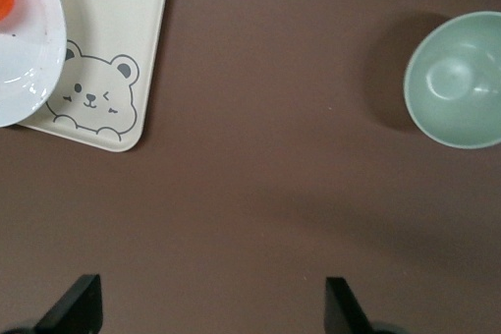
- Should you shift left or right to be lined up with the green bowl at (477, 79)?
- Right
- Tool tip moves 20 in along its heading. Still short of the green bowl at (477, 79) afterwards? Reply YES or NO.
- NO
